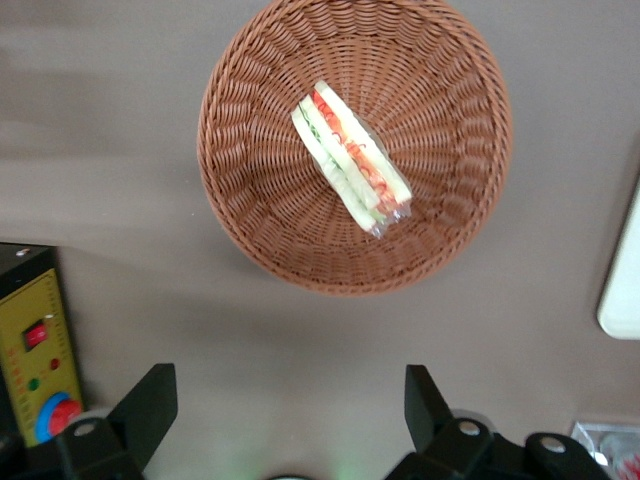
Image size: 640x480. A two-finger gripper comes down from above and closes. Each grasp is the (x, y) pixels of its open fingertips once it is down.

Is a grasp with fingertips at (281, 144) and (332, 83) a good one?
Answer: No

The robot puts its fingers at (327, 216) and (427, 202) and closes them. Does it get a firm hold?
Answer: Yes

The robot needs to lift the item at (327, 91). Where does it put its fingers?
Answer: [[333, 207], [395, 143]]

